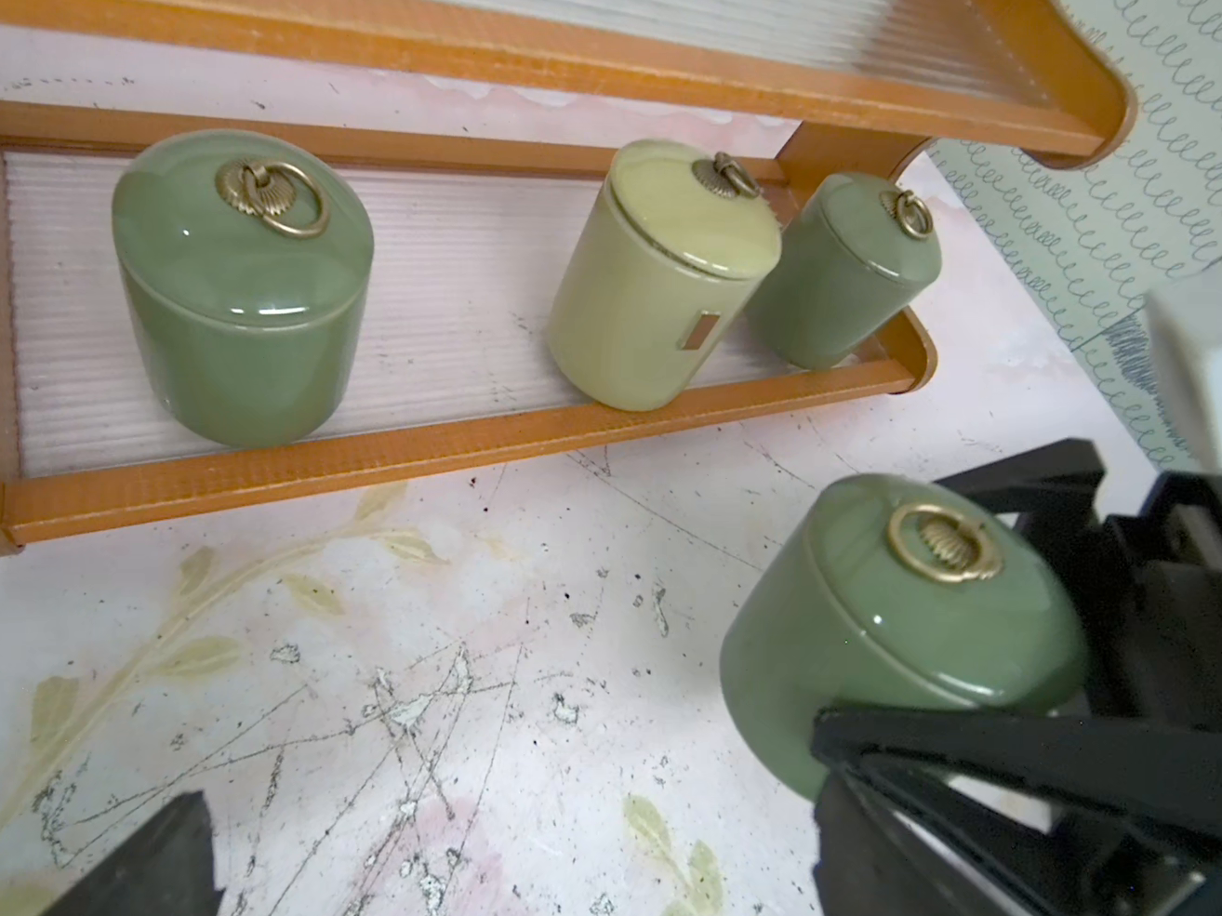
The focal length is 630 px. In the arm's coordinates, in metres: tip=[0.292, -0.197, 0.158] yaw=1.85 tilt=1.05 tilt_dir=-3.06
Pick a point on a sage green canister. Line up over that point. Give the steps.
Sage green canister: at (237, 219)
Spot straight below the gripper: (379, 858)
Gap right in the image: about -0.072 m
Gap up in the image: about 0.144 m
Image right, in the arm's axes = (cos(yaw), sin(yaw)) = (cos(1.85), sin(1.85)) = (-0.276, 0.961)
Image up, in the arm's axes = (-sin(yaw), cos(yaw)) = (-0.961, -0.276)
Move = gap right * image right + gap up * image up = -0.072 * (-0.276, 0.961) + 0.144 * (-0.961, -0.276) = (-0.119, -0.109) m
New position = tip + move = (0.292, -0.197) + (-0.119, -0.109) = (0.173, -0.306) m
Length of the move = sqrt((-0.119)^2 + (-0.109)^2) = 0.161 m
Lined up to begin with (within 0.02 m)? 0.161 >= 0.02, so no
